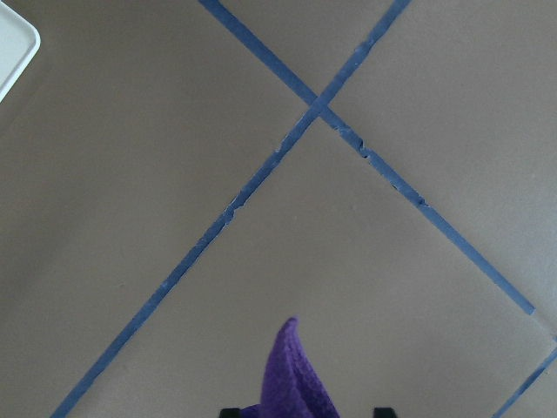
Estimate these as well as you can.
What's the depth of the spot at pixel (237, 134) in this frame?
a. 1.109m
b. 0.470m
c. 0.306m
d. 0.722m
c.
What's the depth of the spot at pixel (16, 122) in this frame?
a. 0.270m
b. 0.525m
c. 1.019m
a.
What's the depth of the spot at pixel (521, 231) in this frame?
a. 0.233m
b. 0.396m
b.
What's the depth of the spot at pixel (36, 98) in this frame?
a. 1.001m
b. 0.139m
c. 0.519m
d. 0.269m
d.
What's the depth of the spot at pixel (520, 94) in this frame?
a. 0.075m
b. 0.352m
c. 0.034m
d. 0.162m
b.
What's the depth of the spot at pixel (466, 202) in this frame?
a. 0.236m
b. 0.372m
b.
